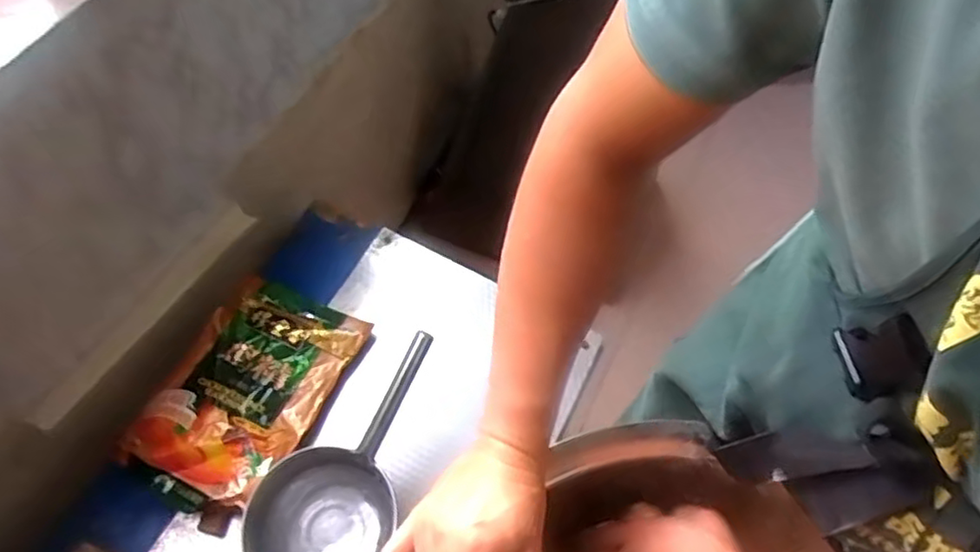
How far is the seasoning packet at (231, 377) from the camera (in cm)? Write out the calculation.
Edge pixels: (322, 305), (183, 497)
Real span ~ 31.0 cm
Apparent span = sqrt((322 - 183)**2 + (497 - 305)**2) = 237 px
Focal length ~ 660 px
Distance = focal length * real span / apparent span = 660 * 31.0 / 237 = 86.3 cm
